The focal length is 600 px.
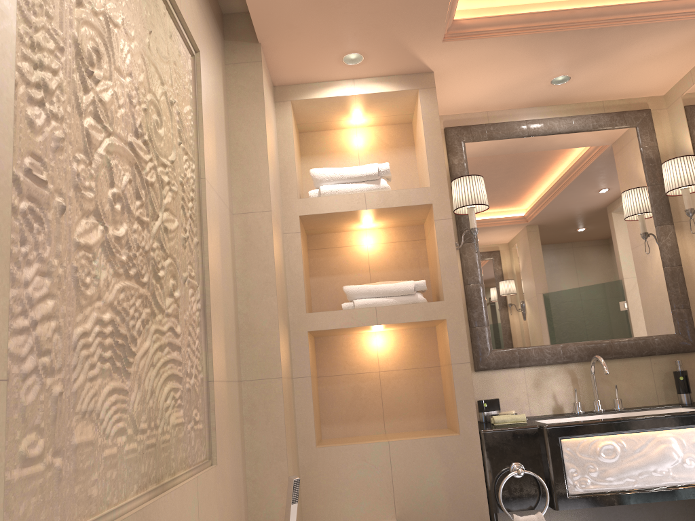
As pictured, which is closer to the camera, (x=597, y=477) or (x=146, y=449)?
(x=146, y=449)

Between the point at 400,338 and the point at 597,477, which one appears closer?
the point at 597,477

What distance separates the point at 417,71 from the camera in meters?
2.83

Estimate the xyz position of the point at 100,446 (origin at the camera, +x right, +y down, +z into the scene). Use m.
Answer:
(-0.43, 0.33, 1.05)

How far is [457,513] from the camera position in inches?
96.6

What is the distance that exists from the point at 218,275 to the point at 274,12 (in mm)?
1048

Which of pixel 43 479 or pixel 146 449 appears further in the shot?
pixel 146 449

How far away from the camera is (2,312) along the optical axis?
0.75 metres

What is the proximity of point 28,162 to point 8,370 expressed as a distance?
0.31 metres

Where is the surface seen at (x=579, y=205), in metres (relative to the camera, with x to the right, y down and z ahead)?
(1.23, -0.29, 3.19)

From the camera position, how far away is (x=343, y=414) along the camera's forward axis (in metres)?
2.91

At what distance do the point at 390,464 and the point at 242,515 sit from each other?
71 cm

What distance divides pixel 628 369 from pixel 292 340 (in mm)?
1719

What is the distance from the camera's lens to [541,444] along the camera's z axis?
2.50 meters

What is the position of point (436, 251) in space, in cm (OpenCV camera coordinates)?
(40, -4, 271)

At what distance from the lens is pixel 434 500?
2.47 meters

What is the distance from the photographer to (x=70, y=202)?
1.02 metres

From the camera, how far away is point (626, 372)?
303 centimetres

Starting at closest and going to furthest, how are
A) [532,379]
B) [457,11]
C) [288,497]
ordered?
1. [288,497]
2. [457,11]
3. [532,379]

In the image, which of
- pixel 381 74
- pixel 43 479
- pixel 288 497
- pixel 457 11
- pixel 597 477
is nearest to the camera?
pixel 43 479

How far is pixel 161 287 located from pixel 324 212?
132 cm

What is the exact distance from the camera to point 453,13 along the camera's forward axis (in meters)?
2.48

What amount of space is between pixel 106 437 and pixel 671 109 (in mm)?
3288
